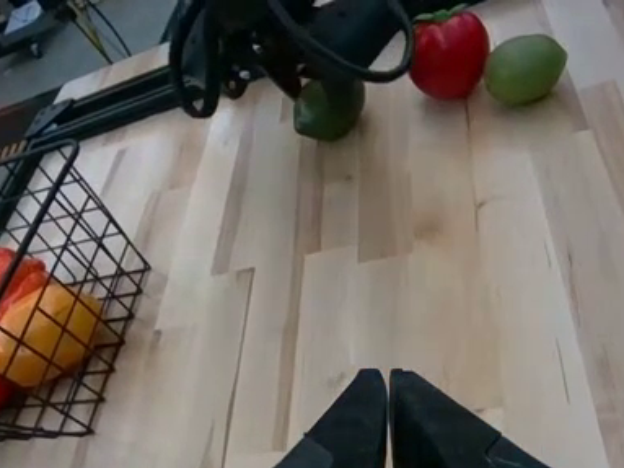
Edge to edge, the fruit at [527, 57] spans 2 in.
